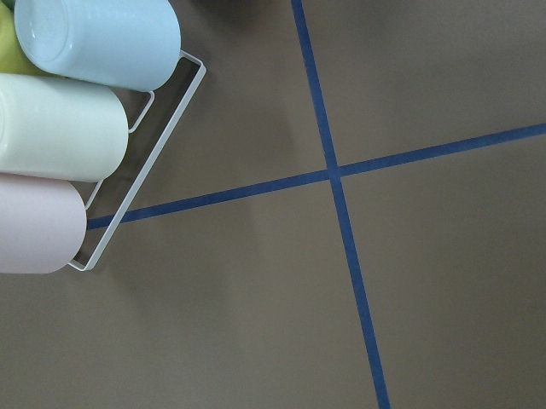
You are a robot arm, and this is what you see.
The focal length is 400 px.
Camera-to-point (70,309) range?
38.1 centimeters
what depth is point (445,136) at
36.6 centimeters
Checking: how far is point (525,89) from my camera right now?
36.3 centimeters
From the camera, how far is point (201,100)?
38.5 centimeters
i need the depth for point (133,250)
38.0 centimeters
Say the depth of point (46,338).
38.1 centimeters
